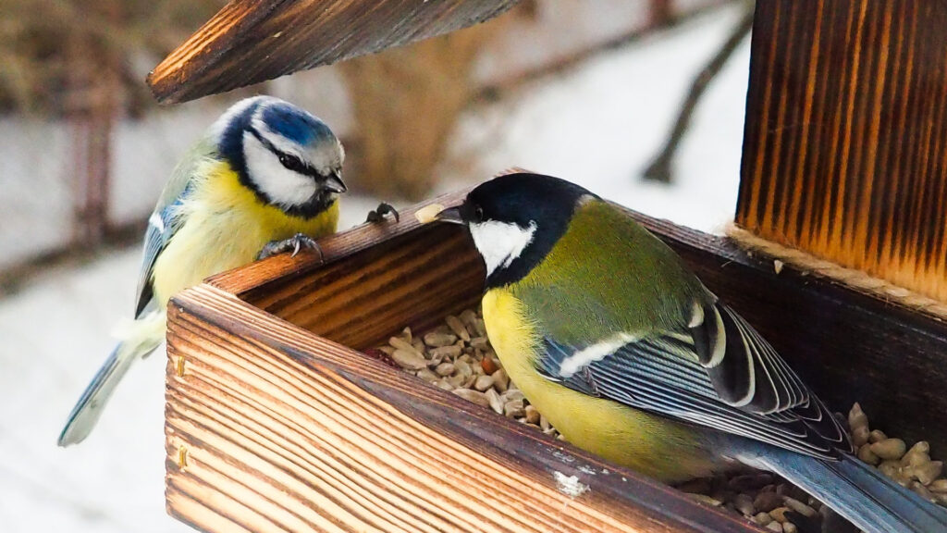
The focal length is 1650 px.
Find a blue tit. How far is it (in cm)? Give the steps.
Position in the image: (224, 221)
Edges: (59, 443), (312, 116)
Size in pixels = sqrt((312 - 59)^2 + (443 - 116)^2) = 413 px
Actual size: about 10.6 cm
Distance from the camera = focal length * actual size / size in pixels = 1650 * 10.6 / 413 = 42.3 cm
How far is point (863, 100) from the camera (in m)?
0.36
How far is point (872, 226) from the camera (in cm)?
37.3
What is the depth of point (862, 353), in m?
0.37
